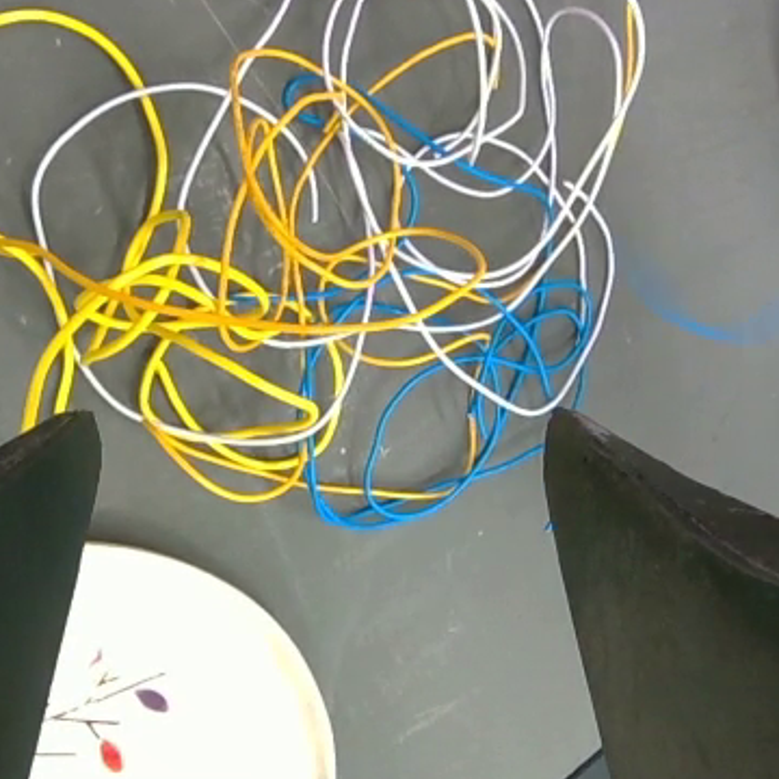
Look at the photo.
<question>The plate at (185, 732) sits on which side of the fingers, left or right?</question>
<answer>Left, judging by the image.</answer>
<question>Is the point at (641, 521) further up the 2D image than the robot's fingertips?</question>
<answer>No.</answer>
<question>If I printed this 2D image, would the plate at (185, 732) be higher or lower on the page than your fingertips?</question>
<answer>The plate at (185, 732) is lower in the 2D image.</answer>
